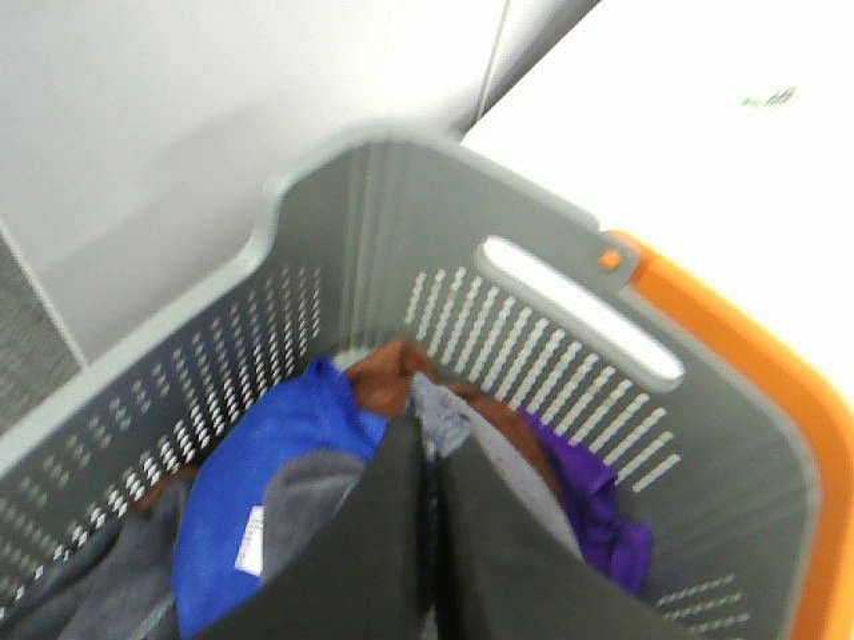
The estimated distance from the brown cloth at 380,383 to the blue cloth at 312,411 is 2.0 in.
